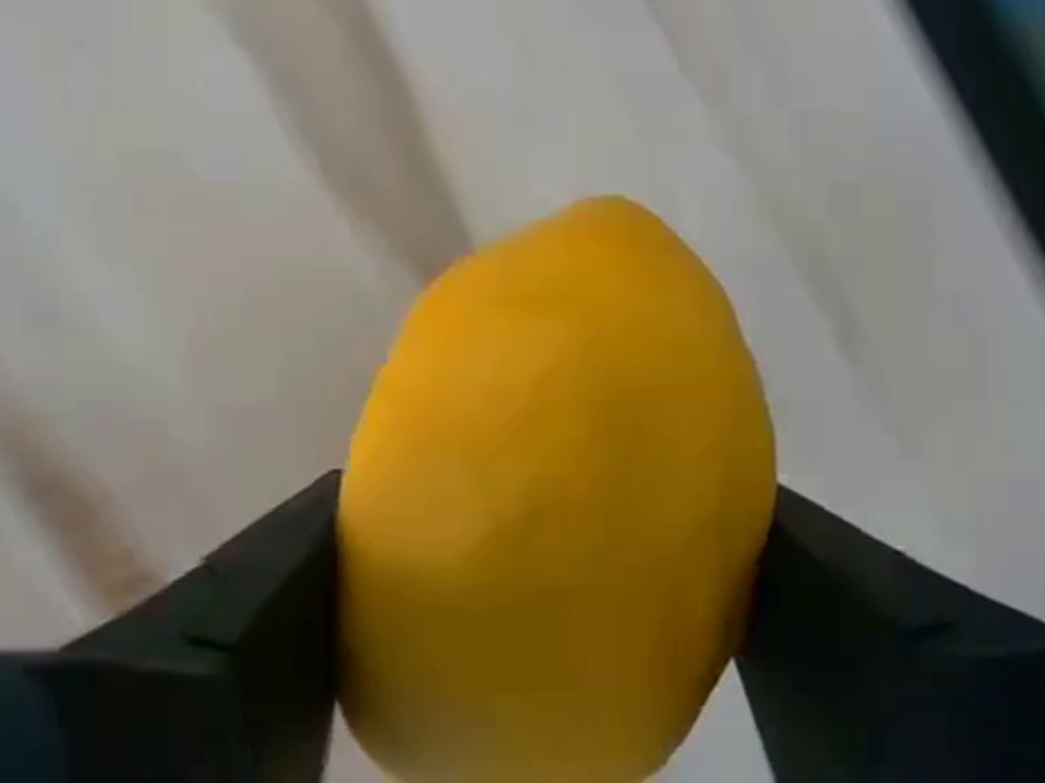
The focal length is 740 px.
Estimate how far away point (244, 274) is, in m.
0.16
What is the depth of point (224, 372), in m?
0.16
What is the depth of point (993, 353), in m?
0.18
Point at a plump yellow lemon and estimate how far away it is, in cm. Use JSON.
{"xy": [558, 497], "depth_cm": 7.5}
